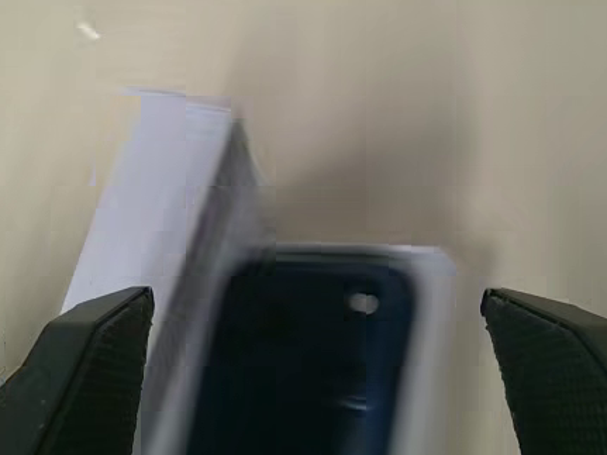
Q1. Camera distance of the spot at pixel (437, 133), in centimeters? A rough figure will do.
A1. It's about 17 centimeters away.

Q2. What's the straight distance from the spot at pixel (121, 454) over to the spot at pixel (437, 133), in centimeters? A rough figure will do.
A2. About 13 centimeters, straight-line.

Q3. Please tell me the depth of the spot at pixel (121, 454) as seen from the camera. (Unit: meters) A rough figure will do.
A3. 0.08 meters from the camera.

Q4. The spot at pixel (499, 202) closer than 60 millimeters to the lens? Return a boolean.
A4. false

